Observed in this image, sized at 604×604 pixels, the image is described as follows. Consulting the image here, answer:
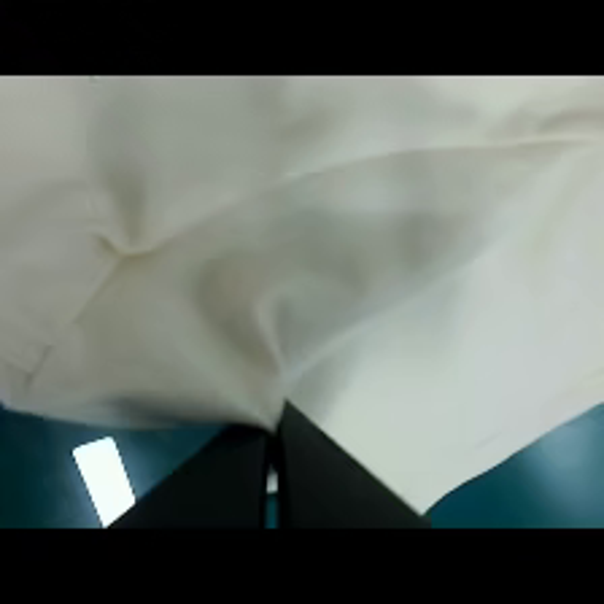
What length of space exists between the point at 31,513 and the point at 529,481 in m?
0.182

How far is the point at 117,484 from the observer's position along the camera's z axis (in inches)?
7.45

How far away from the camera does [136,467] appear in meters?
0.188

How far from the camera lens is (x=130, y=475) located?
0.621 ft

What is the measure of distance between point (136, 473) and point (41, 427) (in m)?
0.032

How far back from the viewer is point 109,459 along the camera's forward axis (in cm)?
18.4

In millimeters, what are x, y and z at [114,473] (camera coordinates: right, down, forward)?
(-48, 46, 187)

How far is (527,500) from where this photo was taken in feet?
0.850

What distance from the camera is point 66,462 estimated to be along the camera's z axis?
0.180 meters

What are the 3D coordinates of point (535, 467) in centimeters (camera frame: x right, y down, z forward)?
(9.8, 6.0, 25.0)

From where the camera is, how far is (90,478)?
0.608ft

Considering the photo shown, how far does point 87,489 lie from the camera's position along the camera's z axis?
187 mm

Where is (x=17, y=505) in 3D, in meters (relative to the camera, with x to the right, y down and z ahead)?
(-0.074, 0.054, 0.182)

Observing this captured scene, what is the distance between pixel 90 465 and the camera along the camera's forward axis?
0.183m
